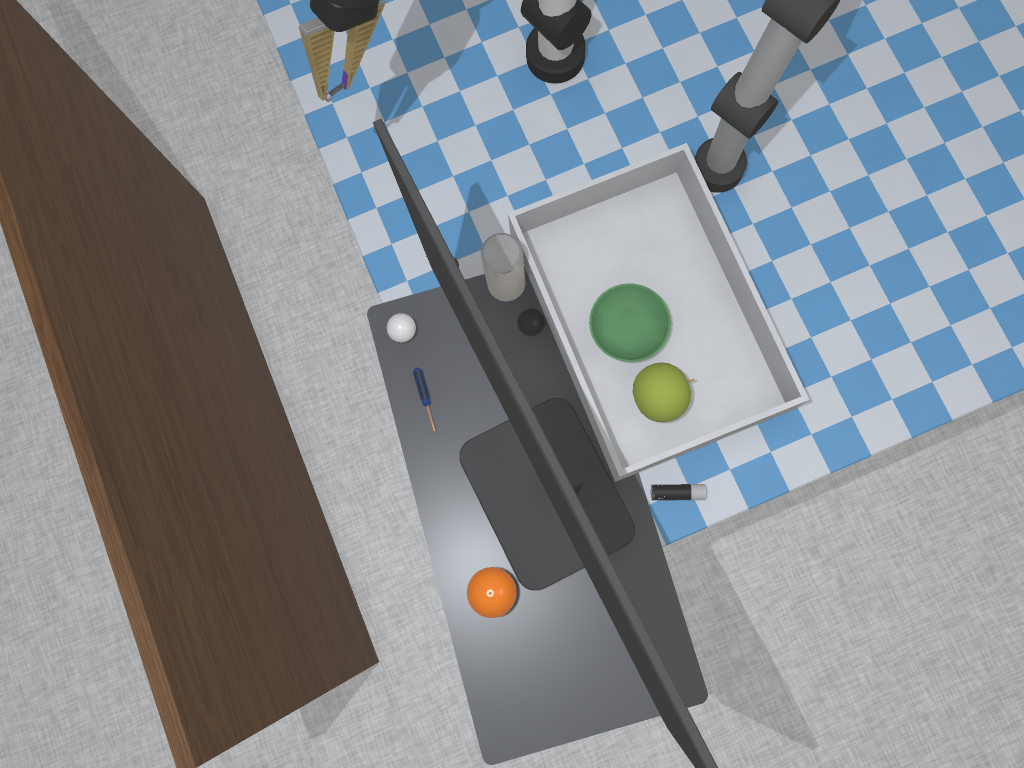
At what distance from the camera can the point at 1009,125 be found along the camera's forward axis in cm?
127.7

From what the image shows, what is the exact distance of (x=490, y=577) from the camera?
1.131 meters

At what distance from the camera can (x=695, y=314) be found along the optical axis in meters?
1.239

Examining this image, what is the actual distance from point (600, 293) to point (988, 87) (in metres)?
0.637

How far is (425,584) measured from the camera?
6.616 ft

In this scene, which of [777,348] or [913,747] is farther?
[913,747]

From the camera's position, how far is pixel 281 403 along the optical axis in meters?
2.107

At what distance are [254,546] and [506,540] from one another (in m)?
0.505

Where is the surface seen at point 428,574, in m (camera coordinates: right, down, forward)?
(-0.188, 0.428, 2.021)

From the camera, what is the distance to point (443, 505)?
1205mm

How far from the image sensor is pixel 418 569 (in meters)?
2.024

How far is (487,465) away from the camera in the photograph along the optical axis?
120.3cm

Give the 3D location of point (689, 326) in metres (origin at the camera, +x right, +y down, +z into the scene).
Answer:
(0.244, -0.079, 1.236)

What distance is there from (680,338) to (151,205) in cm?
107.6

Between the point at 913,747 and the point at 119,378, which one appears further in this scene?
the point at 913,747

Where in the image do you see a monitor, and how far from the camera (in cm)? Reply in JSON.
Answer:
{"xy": [524, 494], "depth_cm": 119.4}

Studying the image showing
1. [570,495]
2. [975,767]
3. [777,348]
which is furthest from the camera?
[975,767]

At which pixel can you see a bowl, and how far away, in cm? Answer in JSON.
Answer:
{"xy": [630, 322], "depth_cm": 123.6}

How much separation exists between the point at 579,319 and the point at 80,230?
72.6cm
